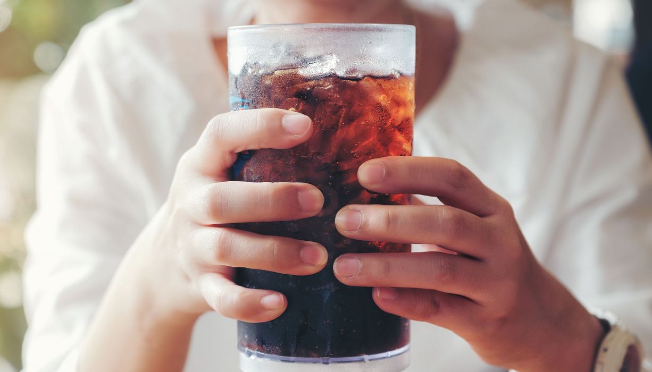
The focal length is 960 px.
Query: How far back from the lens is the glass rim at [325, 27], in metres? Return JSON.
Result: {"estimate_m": 0.431}
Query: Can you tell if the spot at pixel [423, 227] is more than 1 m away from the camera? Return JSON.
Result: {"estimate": false}
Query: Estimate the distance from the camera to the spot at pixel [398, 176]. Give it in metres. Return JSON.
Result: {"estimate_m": 0.441}
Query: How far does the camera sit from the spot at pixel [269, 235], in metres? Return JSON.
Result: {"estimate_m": 0.453}
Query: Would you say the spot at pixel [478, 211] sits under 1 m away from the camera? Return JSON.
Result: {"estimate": true}
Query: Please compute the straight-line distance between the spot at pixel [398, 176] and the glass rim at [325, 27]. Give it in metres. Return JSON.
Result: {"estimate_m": 0.075}
